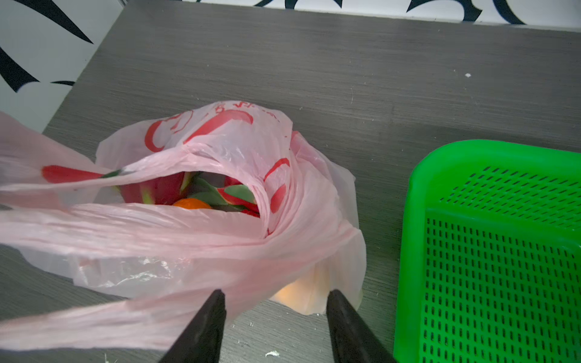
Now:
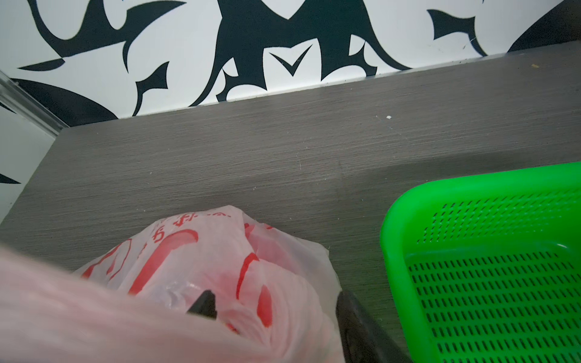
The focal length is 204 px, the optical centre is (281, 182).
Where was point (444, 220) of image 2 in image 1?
[480, 184]
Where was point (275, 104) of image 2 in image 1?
[346, 26]
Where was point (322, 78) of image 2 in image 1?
[410, 8]
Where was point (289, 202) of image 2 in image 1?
[330, 130]
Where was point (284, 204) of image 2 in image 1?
[325, 131]
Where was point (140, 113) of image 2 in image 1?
[204, 1]
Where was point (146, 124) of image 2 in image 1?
[210, 13]
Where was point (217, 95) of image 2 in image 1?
[286, 1]
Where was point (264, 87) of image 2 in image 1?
[339, 3]
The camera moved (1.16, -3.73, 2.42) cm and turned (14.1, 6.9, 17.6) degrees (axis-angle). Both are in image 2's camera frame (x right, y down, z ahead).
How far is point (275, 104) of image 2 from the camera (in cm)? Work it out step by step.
In image 1: (346, 26)
Lens distortion: small, but non-square pixels can throw off triangulation
Estimated depth ≈ 43.3 cm
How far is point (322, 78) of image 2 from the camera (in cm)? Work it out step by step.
In image 1: (410, 8)
Lens distortion: small, but non-square pixels can throw off triangulation
Estimated depth ≈ 45.8 cm
